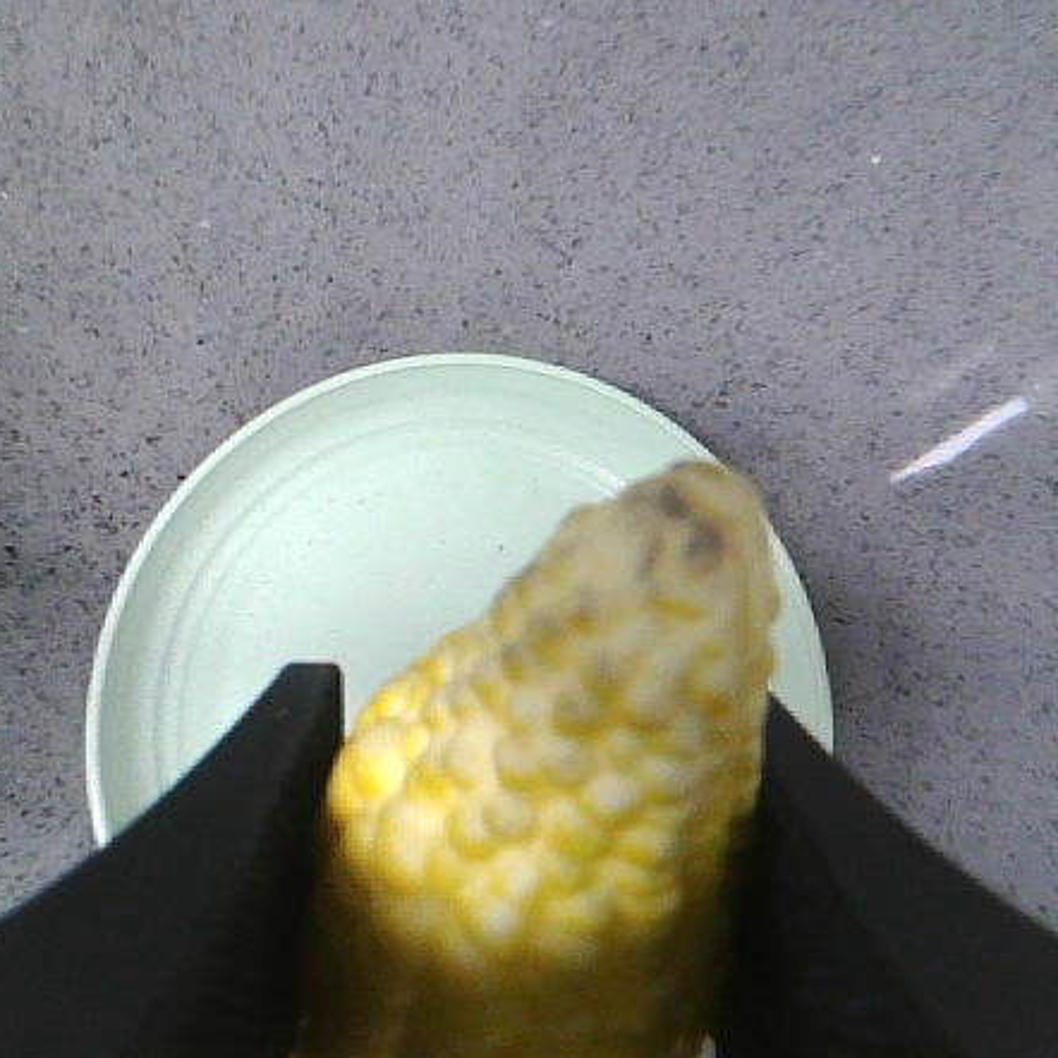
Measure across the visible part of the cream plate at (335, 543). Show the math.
Physical span ≈ 16.2 cm
Endpoints: (86, 724), (571, 373)
Span in pixels = √((571 − 86)² + (724 − 373)²) = 599 px
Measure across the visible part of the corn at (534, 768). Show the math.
Physical span ≈ 3.4 cm
Endpoints: (344, 745), (753, 795)
Span in pixels = √((753 − 344)² + (795 − 745)²) = 412 px
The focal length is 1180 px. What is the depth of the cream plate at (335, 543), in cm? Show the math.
Depth = focal length × physical span ÷ span in pixels = 1180 × 16.2 ÷ 599 = 31.9 cm
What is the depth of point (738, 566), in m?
0.09
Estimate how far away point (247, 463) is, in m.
0.33
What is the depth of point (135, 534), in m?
0.34
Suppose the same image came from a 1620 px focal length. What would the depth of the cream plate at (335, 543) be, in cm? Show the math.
Depth = focal length × physical span ÷ span in pixels = 1620 × 16.2 ÷ 599 = 43.8 cm
